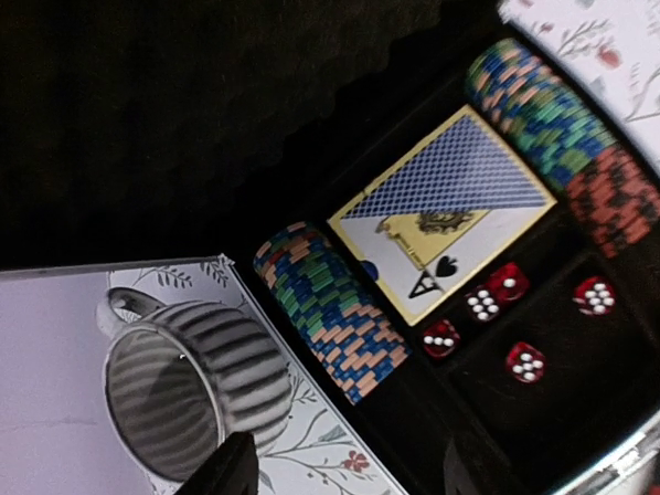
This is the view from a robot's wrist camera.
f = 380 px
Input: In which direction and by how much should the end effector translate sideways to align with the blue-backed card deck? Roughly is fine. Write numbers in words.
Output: right five centimetres
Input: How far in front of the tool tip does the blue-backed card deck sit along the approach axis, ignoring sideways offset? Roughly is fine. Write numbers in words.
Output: ten centimetres
